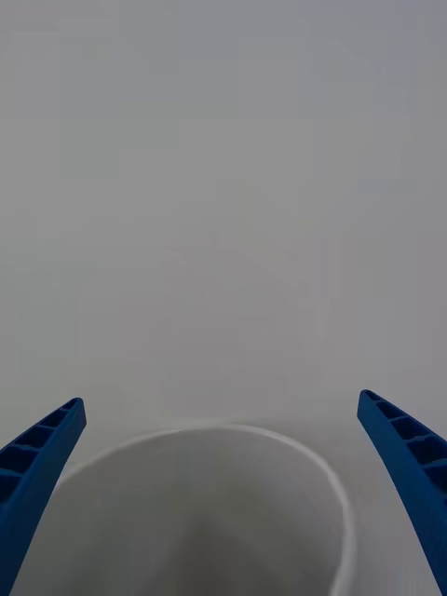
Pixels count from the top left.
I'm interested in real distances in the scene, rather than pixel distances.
The spot at pixel (161,355) lies at a distance from the spot at pixel (292,172) of about 17.3 cm.
From the lens, the spot at pixel (297,242) is about 26.9 cm away.
The camera is separated from the spot at pixel (292,172) by 26.5 cm.
